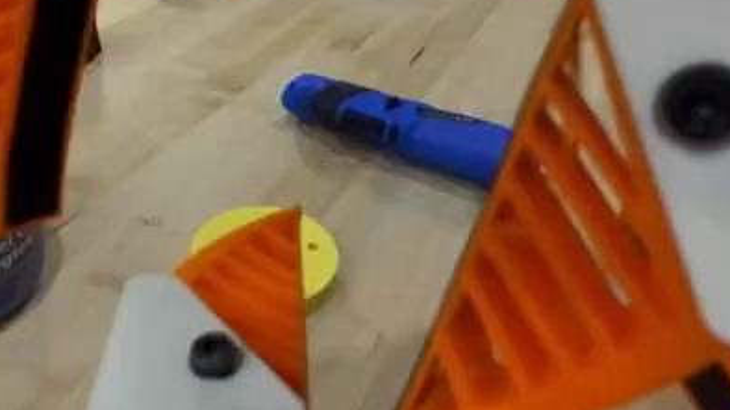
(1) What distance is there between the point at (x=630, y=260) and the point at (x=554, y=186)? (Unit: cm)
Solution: 1.8 cm
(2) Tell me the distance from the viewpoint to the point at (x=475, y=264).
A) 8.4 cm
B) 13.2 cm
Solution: B)
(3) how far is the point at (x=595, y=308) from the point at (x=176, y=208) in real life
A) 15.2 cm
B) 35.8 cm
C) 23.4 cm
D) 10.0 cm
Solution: B)
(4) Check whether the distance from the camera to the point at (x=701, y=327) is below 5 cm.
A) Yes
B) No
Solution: B)
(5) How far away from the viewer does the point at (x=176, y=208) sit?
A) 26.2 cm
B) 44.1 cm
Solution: B)
